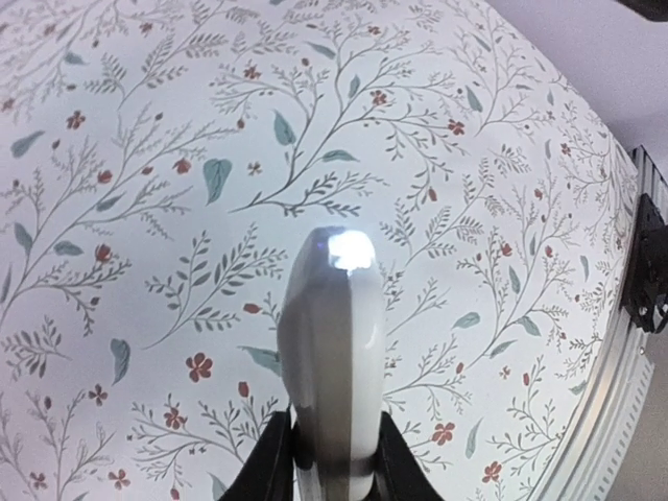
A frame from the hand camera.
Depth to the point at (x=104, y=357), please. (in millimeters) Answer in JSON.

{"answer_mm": 177}

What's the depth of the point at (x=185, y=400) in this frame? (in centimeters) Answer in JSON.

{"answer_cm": 18.4}

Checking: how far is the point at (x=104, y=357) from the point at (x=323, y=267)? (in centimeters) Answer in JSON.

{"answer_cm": 18.3}

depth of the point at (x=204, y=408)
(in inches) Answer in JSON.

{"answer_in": 7.3}

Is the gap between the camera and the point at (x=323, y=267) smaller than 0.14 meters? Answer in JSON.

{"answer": true}

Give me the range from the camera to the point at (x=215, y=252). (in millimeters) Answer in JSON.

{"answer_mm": 213}

